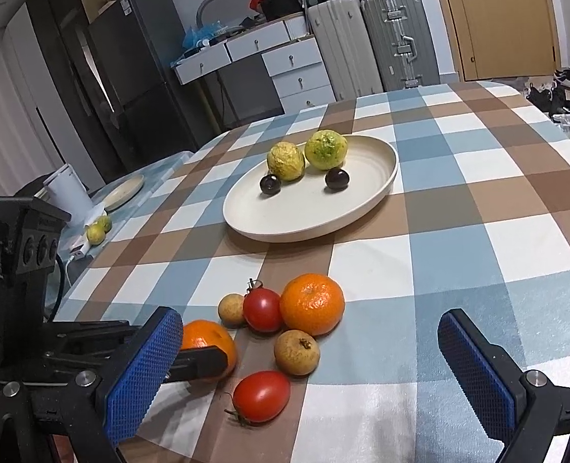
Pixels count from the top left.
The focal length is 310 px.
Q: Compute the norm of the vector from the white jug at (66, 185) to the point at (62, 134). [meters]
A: Around 2.34 m
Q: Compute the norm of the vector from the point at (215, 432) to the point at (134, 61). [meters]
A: Around 2.41 m
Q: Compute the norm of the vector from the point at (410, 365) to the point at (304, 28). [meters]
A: Around 1.91 m
